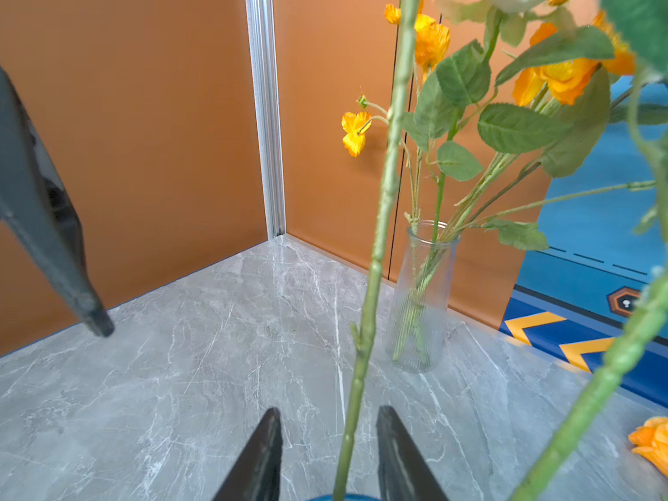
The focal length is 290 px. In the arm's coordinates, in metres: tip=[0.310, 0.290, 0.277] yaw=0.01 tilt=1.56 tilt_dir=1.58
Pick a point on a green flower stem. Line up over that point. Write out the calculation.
Green flower stem: at (389, 186)
Going straight down, the gripper lands at: (325, 497)
Gap right in the picture ≈ 0.021 m
Gap up in the picture ≈ 0.036 m
Picture right, in the arm's axes = (cos(yaw), sin(yaw)) = (cos(0.01), sin(0.01)) = (1.000, 0.010)
Picture up, in the arm's axes = (-sin(yaw), cos(yaw)) = (-0.010, 1.000)
Move = gap right × picture right + gap up × picture up = 0.021 × (1.000, 0.010) + 0.036 × (-0.010, 1.000) = (0.021, 0.036) m
New position = tip + move = (0.310, 0.290) + (0.021, 0.036) = (0.331, 0.326) m
Length of the move = √(0.021² + 0.036²) = 0.042 m
Lined up already (within 0.02 m)? 0.042 ≥ 0.02, so no
